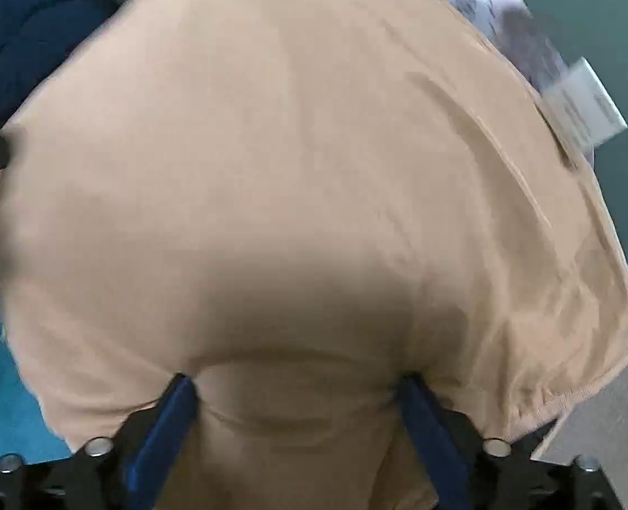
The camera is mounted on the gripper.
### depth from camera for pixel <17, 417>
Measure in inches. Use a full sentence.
Pixel <17, 417> is at a depth of 18.1 inches.

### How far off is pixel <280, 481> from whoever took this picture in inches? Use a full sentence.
Pixel <280, 481> lies at roughly 3.9 inches from the camera.

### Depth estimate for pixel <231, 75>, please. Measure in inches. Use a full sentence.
Pixel <231, 75> appears at a camera distance of 5.1 inches.

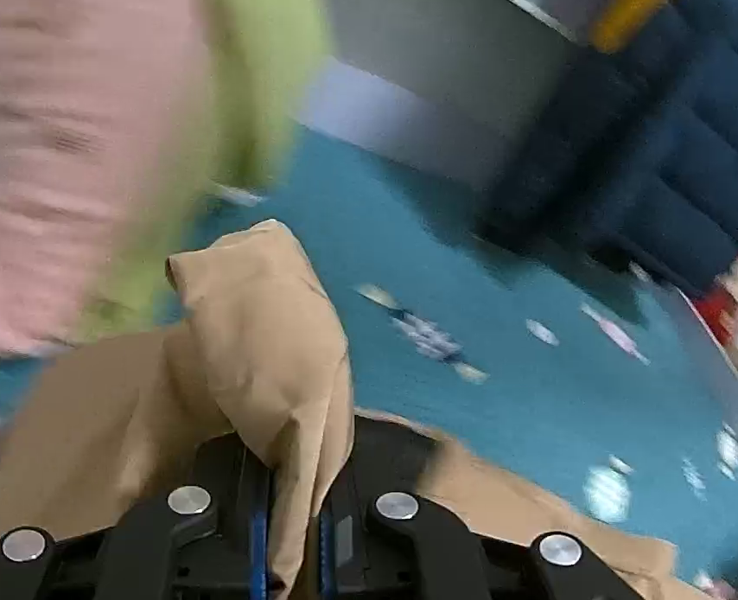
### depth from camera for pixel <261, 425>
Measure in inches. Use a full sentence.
Pixel <261, 425> is at a depth of 3.5 inches.

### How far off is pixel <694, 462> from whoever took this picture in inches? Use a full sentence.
Pixel <694, 462> lies at roughly 31.2 inches from the camera.

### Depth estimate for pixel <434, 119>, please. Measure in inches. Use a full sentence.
Pixel <434, 119> appears at a camera distance of 38.9 inches.

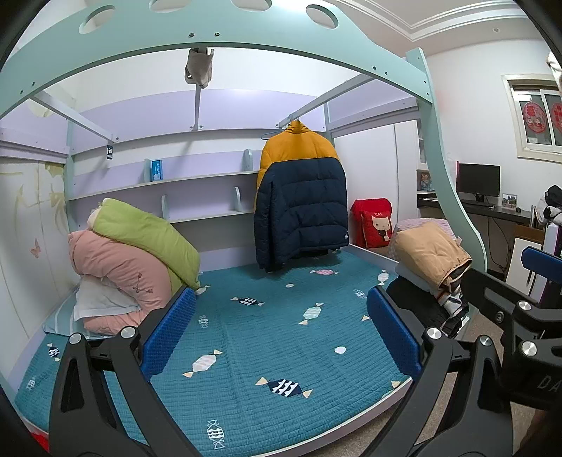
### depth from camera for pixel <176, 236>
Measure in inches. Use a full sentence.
Pixel <176, 236> is at a depth of 40.5 inches.

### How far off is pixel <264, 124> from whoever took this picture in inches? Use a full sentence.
Pixel <264, 124> lies at roughly 53.3 inches from the camera.

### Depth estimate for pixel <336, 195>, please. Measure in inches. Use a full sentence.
Pixel <336, 195> appears at a camera distance of 48.6 inches.

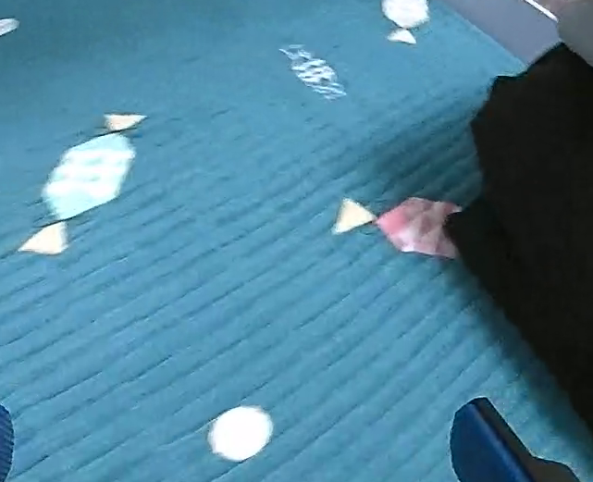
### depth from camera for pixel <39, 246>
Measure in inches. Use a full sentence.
Pixel <39, 246> is at a depth of 16.8 inches.

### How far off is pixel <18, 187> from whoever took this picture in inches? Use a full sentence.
Pixel <18, 187> lies at roughly 18.0 inches from the camera.

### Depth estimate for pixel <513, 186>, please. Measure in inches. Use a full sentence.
Pixel <513, 186> appears at a camera distance of 16.0 inches.

